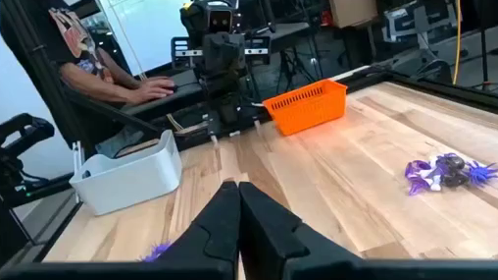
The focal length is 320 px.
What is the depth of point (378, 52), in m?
3.46
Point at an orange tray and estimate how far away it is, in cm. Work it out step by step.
Position in the image: (313, 105)
Edges: (273, 118), (345, 93)
Apparent size = √((345 − 273)² + (118 − 93)²) = 76 px
Actual size ≈ 14.5 cm
Depth = focal length × actual size / apparent size = 320 × 14.5 / 76 = 61.1 cm
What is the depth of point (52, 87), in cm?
71.9
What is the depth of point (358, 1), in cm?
216.3
